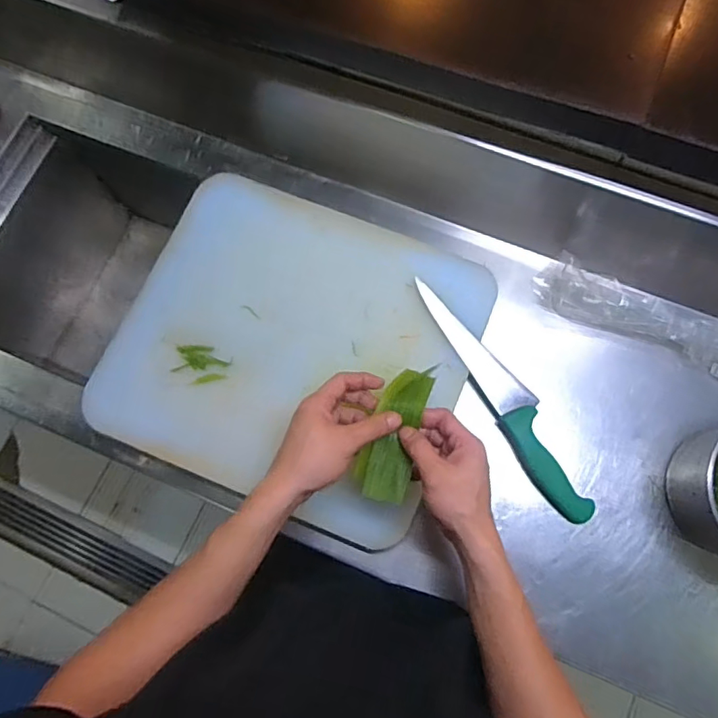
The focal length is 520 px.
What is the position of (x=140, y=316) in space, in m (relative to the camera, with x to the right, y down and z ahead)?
(-0.252, -0.050, 0.621)

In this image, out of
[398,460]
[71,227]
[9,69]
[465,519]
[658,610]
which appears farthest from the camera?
[71,227]

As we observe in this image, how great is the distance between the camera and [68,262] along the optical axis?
0.919 metres

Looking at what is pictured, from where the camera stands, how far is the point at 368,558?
574 mm

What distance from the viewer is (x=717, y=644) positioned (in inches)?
20.48

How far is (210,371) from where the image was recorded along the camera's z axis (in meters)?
0.591

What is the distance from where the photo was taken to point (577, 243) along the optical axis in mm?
588

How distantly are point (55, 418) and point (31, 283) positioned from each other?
36.9cm

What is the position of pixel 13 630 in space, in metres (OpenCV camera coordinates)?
(-0.908, 0.717, 1.436)

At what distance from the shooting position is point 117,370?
61.0cm

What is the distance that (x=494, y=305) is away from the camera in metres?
0.608

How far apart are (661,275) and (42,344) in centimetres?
96.5

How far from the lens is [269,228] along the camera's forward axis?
2.081 ft

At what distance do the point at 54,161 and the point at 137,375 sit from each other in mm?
452

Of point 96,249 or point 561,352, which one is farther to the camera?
point 96,249

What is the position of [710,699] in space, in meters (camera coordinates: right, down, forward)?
(0.366, 0.353, 0.513)

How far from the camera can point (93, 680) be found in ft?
1.250

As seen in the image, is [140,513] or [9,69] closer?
[9,69]

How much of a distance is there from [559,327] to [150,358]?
0.487m

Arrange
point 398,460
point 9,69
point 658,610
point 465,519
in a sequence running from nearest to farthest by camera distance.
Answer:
point 465,519
point 398,460
point 658,610
point 9,69

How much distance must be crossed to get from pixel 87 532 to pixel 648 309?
5.100ft

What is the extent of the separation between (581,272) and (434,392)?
0.715ft
